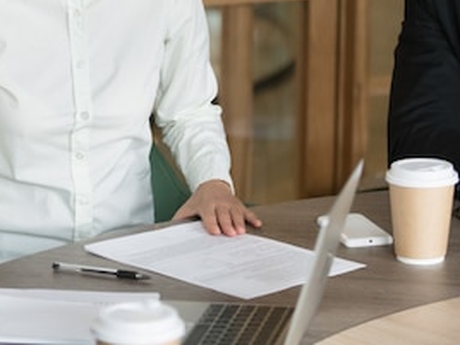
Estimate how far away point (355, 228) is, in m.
2.952
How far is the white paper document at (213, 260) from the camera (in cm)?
289.6
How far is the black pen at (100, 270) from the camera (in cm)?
283.7
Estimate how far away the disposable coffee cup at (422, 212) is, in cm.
287.0
